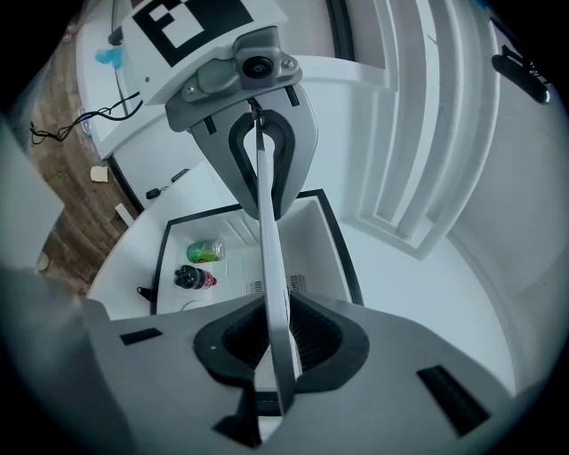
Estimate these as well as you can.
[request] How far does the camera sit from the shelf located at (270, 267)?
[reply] 8.0 cm.
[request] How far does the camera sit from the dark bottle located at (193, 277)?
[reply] 29.6 cm.
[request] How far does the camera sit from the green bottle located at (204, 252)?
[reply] 35.5 cm.
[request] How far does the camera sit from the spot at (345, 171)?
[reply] 83.5 cm.
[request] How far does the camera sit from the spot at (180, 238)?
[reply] 35.4 cm.
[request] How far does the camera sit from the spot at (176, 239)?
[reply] 33.9 cm.
